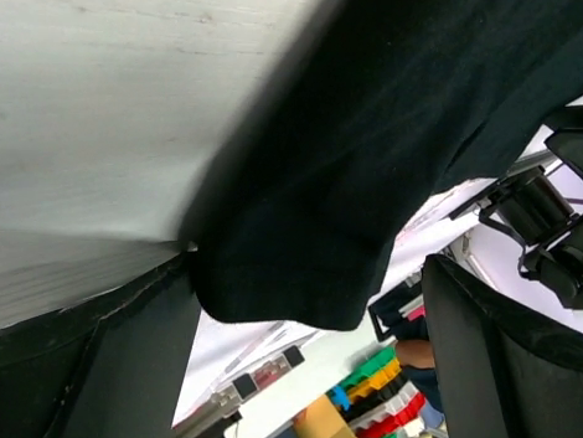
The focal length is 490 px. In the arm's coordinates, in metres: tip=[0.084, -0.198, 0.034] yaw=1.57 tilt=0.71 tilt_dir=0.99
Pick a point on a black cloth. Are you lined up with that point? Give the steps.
Black cloth: pixel (491, 11)
Going straight down, the gripper lands at: (305, 254)
Offset right in the image ≈ 0.059 m
Offset up in the image ≈ 0.059 m
Image right, in the arm's axes = (cos(yaw), sin(yaw)) = (cos(1.57), sin(1.57)) = (0.001, 1.000)
Image up, in the arm's axes = (-sin(yaw), cos(yaw)) = (-1.000, 0.001)
Move = offset right × image right + offset up × image up = 0.059 × (0.001, 1.000) + 0.059 × (-1.000, 0.001) = (-0.059, 0.059) m
Goal = tip + move = (0.084, -0.198) + (-0.059, 0.059) = (0.025, -0.139) m
Distance to move = √((-0.059)² + 0.059²) = 0.083 m
Lined up (within 0.02 m)? 0.083 ≥ 0.02, so no
